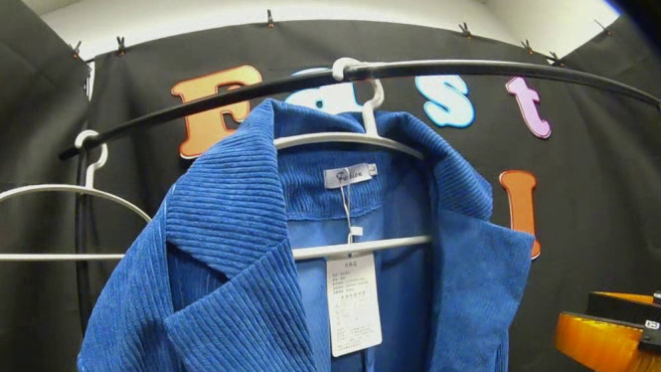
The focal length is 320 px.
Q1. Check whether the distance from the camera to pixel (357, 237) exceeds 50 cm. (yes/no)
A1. No

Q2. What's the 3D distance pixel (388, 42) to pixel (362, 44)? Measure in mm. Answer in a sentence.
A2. Pixel (362, 44) lies at a distance from pixel (388, 42) of about 92 mm.

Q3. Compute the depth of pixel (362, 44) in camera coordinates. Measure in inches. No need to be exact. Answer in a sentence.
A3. The camera is separated from pixel (362, 44) by 38 in.

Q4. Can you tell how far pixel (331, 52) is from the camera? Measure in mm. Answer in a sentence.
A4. In camera coordinates, pixel (331, 52) has a depth of 963 mm.

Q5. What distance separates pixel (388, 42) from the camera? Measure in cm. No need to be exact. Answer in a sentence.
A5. The camera sees pixel (388, 42) at a depth of 98 cm.

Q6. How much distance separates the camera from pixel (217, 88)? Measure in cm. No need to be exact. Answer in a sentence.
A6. The camera sees pixel (217, 88) at a depth of 91 cm.

